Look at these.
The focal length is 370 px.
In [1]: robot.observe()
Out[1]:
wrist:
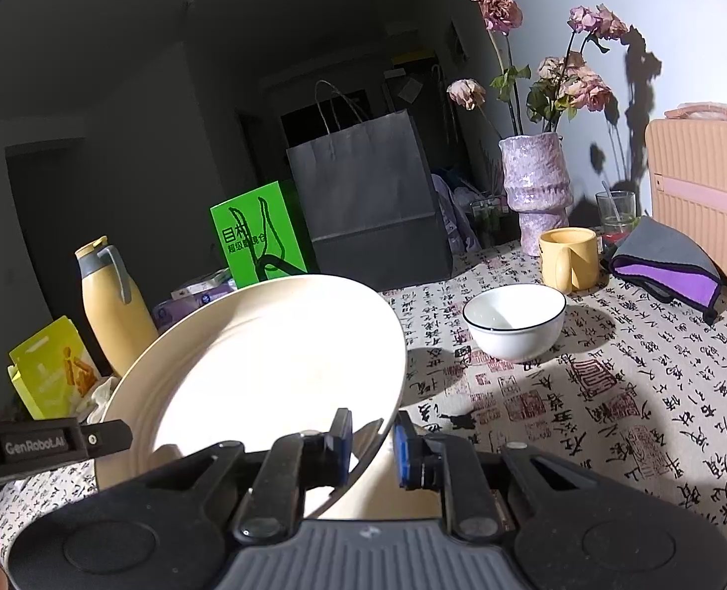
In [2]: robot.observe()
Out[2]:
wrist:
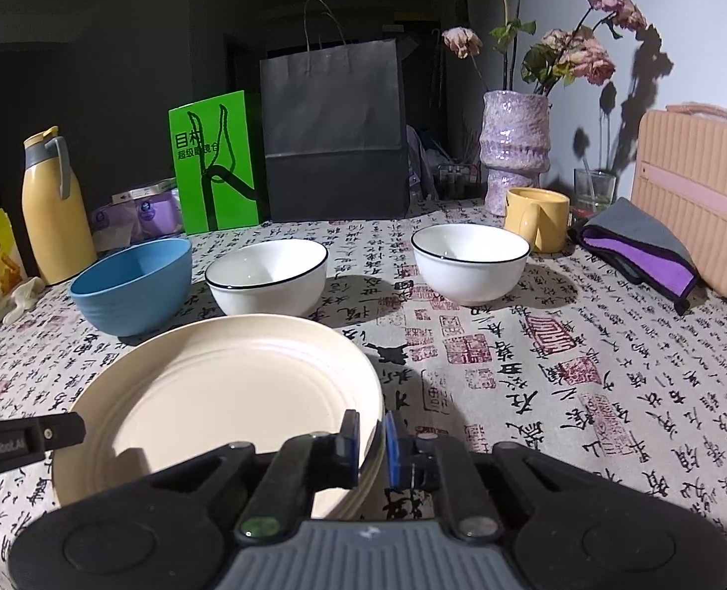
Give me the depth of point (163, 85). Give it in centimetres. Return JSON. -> {"estimate_cm": 233.0}
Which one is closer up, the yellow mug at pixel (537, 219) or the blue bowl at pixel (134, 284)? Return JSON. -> {"estimate": "blue bowl"}
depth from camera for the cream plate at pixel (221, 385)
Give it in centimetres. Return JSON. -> {"estimate_cm": 21.3}
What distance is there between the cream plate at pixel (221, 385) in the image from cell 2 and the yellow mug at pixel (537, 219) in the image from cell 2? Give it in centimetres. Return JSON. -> {"estimate_cm": 41.3}
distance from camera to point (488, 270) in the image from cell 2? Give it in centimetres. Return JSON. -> {"estimate_cm": 30.5}
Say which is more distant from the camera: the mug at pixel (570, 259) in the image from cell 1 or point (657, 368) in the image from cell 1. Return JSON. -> {"estimate": "mug at pixel (570, 259) in the image from cell 1"}
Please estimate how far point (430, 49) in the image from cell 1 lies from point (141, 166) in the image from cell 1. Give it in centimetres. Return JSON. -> {"estimate_cm": 276.8}
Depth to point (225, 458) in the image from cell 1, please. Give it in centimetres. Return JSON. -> {"estimate_cm": 7.6}
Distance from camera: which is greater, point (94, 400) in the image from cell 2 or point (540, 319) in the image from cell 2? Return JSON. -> {"estimate": "point (540, 319) in the image from cell 2"}
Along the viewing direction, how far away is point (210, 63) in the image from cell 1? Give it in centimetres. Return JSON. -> {"estimate_cm": 286.1}
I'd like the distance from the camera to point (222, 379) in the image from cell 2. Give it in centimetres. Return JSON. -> {"estimate_cm": 21.7}
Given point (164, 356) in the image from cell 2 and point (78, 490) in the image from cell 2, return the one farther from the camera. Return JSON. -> {"estimate": "point (164, 356) in the image from cell 2"}
